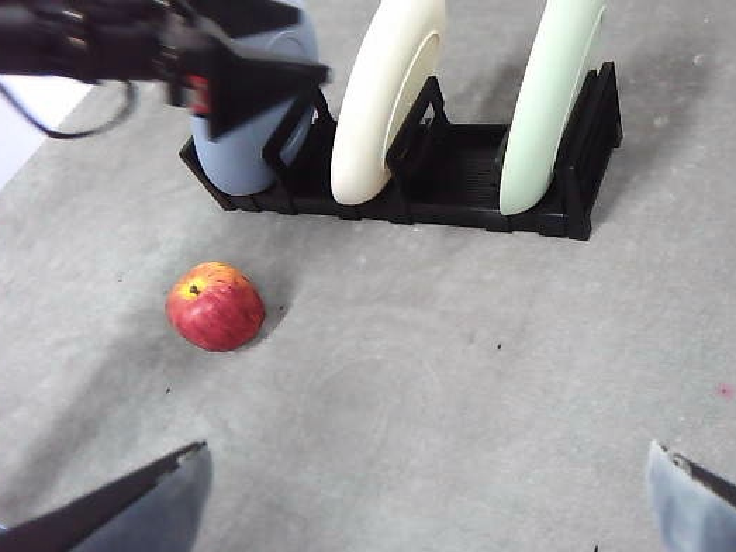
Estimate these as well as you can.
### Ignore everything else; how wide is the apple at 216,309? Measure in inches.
About 3.0 in, judging by the image.

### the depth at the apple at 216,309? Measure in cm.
It's roughly 52.0 cm from the lens.

